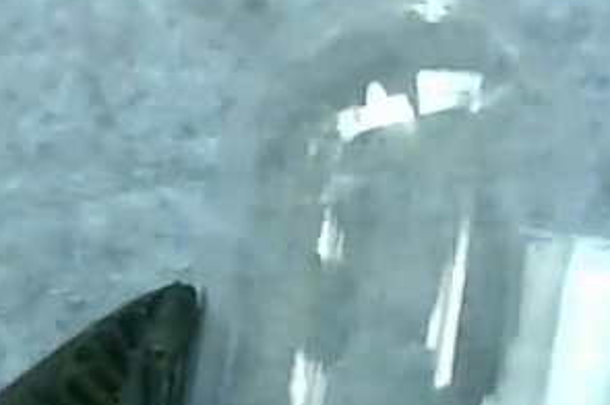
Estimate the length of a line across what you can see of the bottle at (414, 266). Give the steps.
Real size ≈ 3.9 cm
Edges: (240, 231), (512, 286)
Size in the image = √((512 - 240)² + (286 - 231)²) = 278 px
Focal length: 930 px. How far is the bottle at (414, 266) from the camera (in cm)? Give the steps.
Depth = focal length · real size / size in the image = 930 · 3.9 / 278 = 13.0 cm
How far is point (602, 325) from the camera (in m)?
0.112
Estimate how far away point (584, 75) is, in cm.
13.1
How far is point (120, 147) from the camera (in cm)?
12.9
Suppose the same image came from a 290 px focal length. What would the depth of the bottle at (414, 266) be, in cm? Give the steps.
Depth = focal length · real size / size in the image = 290 · 3.9 / 278 = 4.1 cm
